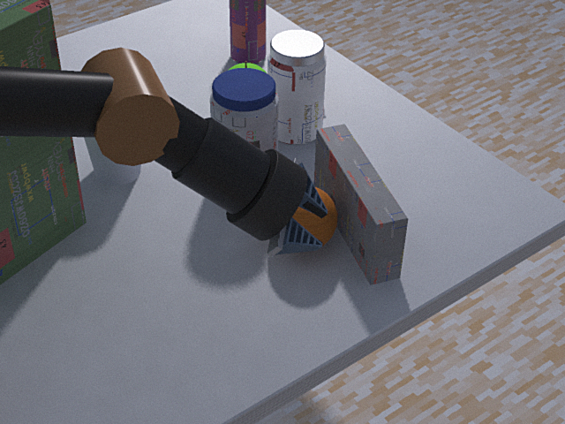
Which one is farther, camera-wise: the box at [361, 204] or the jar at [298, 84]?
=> the jar
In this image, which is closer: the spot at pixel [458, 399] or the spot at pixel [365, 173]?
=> the spot at pixel [365, 173]
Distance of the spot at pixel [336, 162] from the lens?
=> 106.0 cm
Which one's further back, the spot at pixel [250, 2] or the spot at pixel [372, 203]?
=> the spot at pixel [250, 2]
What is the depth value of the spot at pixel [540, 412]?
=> 165.8 cm
